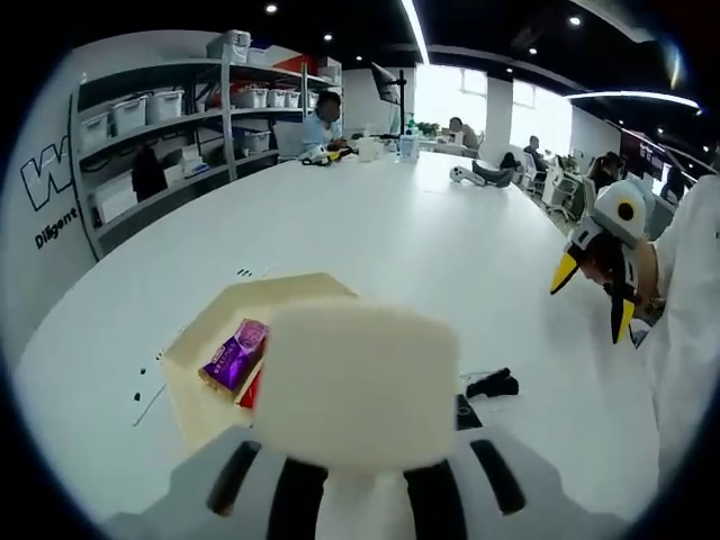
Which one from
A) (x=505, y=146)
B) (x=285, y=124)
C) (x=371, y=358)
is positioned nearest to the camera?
(x=371, y=358)

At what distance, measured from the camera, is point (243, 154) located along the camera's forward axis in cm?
214.4

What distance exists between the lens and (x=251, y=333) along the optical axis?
190mm

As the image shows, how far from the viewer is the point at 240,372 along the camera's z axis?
0.158 metres

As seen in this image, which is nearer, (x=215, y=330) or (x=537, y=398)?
(x=537, y=398)

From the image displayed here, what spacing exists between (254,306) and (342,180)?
1.981 ft

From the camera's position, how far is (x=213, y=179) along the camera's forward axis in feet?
6.419

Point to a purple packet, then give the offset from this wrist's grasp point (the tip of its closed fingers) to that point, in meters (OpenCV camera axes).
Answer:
(233,350), offset (-0.110, 0.018, 0.048)

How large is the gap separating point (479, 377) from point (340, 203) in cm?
47.2

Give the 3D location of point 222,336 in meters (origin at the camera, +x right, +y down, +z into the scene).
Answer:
(-0.142, 0.067, 0.199)

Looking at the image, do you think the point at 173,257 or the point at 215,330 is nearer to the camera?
the point at 215,330

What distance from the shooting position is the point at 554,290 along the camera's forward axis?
0.203 meters

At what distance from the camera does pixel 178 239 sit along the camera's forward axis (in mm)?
413

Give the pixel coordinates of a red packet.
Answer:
[251, 393]

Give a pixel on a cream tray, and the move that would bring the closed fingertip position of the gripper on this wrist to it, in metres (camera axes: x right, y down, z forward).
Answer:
[194, 405], offset (-0.133, 0.057, 0.003)

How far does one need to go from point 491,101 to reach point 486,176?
5.132 m

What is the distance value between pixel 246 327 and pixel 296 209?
371mm

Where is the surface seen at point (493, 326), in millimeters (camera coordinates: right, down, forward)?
(138, 61, 226)

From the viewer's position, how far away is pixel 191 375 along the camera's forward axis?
153mm

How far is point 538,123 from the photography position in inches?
140.04

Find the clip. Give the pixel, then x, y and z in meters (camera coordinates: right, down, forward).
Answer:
[492, 384], at (0.105, 0.094, 0.159)
